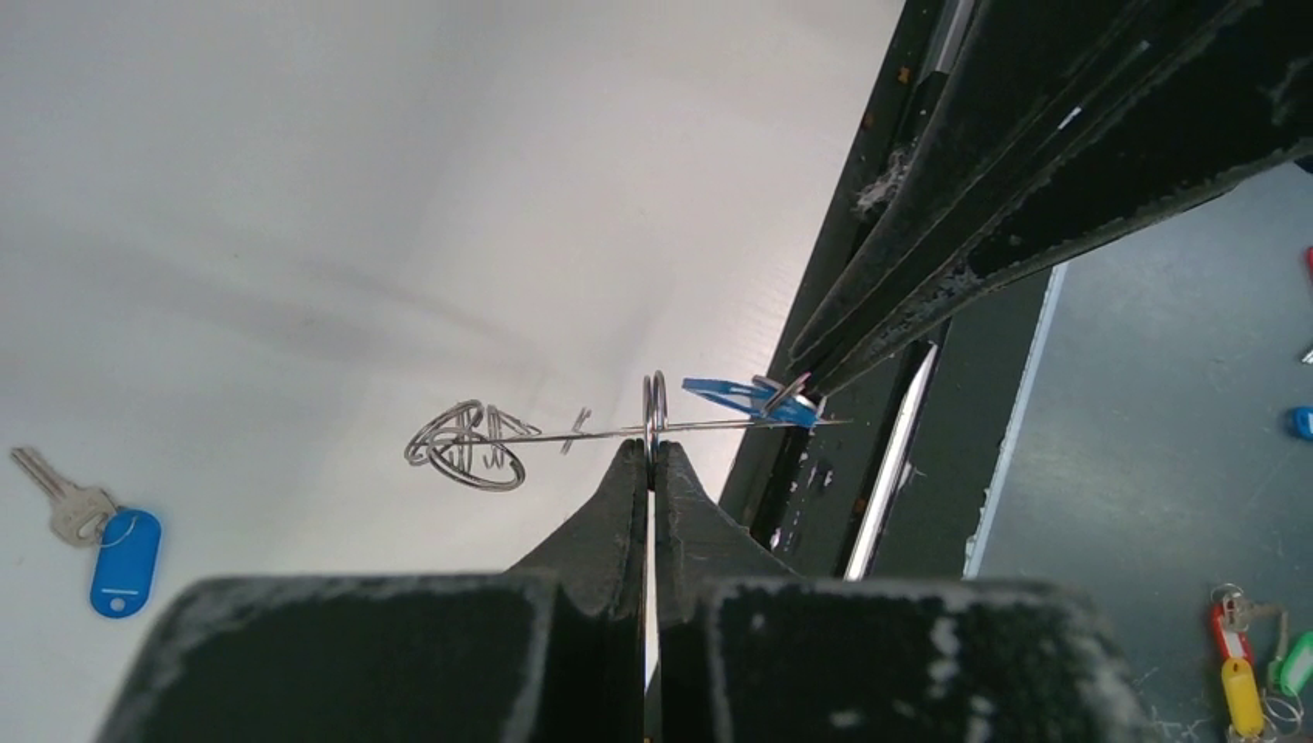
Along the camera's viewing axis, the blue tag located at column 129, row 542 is 12 inches out.
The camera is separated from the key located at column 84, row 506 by 12 inches.
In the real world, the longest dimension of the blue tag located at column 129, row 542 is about 2 inches.
